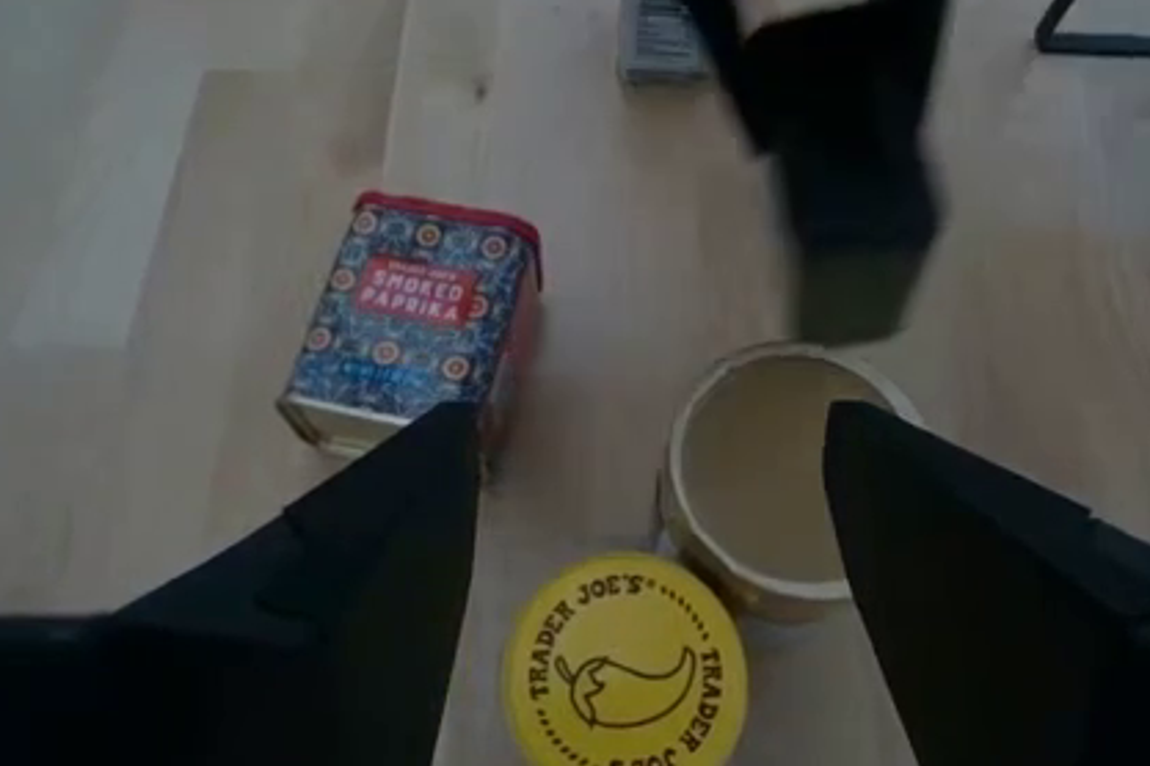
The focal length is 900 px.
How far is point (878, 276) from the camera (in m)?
0.190
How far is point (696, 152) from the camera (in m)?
0.373
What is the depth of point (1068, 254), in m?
0.348
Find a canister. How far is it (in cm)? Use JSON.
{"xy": [784, 472], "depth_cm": 19.4}
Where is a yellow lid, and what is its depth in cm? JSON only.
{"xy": [624, 668], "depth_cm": 17.3}
